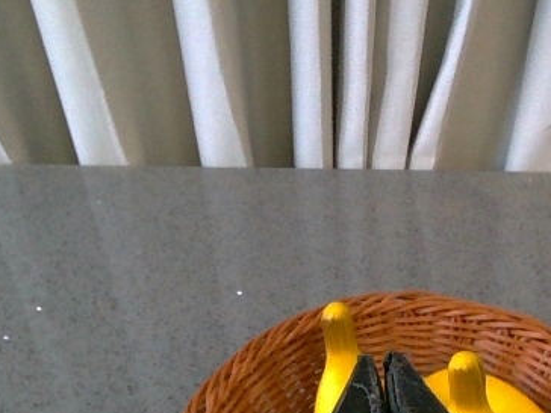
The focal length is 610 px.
Query: How far away from the viewer does point (241, 200) sit?
Result: 604 millimeters
Query: Point (121, 12) is further than point (59, 279) by how much?
Result: 109 millimeters
Query: How far back from the lens is point (273, 121)?
Result: 661 millimeters
Query: which one is more distant point (368, 366) or point (226, 319)
Result: point (226, 319)
Query: Judging from the image, how far is point (50, 37) from point (226, 319)?
Result: 343 millimeters
